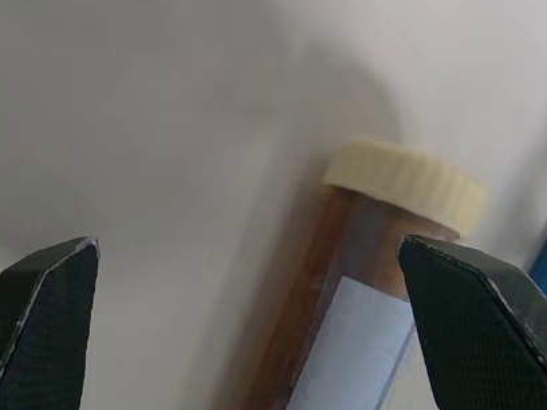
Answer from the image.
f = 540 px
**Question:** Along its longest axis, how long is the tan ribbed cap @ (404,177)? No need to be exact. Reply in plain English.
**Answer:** Lengthwise, the tan ribbed cap @ (404,177) comes in at around 4 cm.

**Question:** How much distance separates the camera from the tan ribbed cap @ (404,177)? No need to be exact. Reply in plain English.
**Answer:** In this image, the depth of the tan ribbed cap @ (404,177) is roughly 12 cm.

